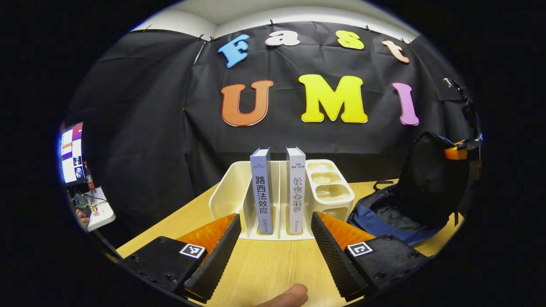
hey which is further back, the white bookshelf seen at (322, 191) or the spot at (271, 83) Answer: The spot at (271, 83)
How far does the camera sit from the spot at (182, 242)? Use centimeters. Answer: 6.5 centimeters
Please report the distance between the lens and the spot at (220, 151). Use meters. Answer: 0.750 meters
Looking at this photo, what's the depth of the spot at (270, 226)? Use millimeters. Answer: 326 millimeters
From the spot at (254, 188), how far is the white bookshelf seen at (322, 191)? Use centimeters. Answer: 16.6 centimeters
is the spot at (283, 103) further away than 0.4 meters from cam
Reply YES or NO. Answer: YES
